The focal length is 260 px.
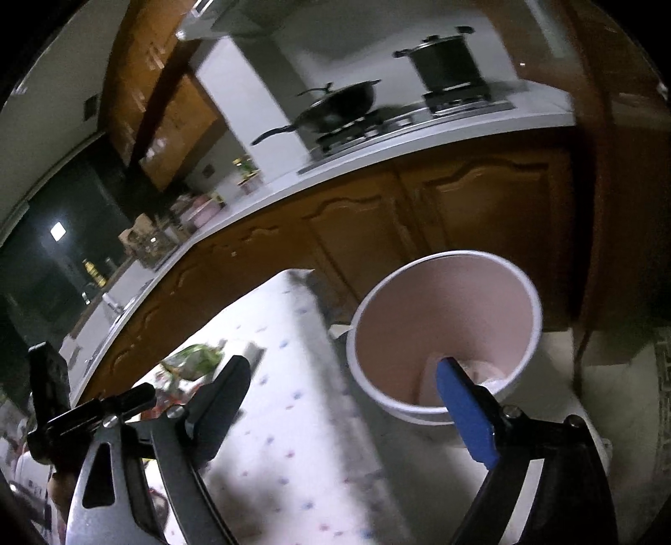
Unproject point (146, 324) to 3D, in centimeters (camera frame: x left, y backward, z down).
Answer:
(115.9, -119.7, 22.1)

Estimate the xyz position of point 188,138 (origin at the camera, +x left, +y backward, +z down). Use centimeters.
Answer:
(91.4, -115.2, -88.8)

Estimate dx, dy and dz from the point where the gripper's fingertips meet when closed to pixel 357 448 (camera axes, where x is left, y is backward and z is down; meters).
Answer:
(-0.016, -0.095, 0.127)

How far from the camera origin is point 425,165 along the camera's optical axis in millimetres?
557

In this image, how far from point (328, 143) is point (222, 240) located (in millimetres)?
764

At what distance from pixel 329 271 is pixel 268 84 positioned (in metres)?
0.88

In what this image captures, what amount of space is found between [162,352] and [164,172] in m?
1.35

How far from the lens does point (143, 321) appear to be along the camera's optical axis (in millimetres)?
1189

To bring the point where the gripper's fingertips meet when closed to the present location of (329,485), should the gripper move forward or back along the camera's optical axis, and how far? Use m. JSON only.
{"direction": "forward", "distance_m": 0.057}

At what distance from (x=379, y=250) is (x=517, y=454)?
2.640 feet

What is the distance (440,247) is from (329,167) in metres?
0.40

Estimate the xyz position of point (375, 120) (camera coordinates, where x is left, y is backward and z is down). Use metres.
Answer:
(-0.127, -0.801, -0.610)

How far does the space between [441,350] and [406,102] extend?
1.03m

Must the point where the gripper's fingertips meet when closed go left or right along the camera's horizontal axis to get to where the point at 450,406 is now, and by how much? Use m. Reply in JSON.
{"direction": "right", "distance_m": 0.044}

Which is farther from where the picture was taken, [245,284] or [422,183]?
[245,284]

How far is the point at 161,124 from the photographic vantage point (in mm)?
1121

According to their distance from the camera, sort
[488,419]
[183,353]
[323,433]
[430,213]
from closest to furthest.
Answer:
[488,419] < [323,433] < [183,353] < [430,213]

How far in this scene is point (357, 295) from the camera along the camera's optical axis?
108.8 centimetres

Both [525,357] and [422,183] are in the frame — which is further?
[422,183]

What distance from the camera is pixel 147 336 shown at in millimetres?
1194

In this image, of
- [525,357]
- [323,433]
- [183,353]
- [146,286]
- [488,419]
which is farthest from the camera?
[146,286]

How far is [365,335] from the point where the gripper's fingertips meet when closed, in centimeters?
17.7

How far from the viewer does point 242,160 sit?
142.9cm

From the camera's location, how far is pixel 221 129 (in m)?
1.24

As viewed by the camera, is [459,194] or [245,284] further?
[245,284]

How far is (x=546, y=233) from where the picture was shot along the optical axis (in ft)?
1.65

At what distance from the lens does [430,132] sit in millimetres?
491
